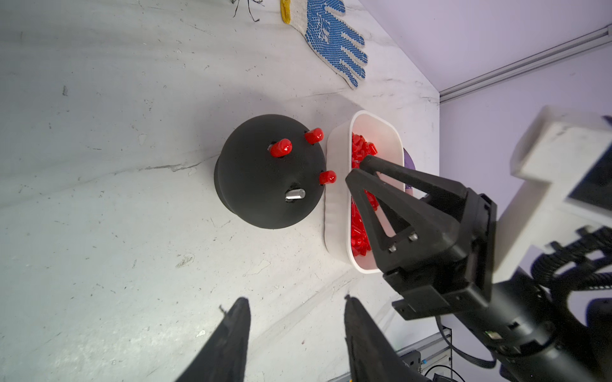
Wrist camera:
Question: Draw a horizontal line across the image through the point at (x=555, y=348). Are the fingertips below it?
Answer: no

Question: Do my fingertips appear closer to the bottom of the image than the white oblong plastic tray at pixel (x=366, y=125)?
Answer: yes

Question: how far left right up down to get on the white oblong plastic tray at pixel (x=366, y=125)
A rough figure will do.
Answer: 122 mm right, 6 mm up

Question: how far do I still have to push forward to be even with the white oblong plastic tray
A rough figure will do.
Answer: about 343 mm

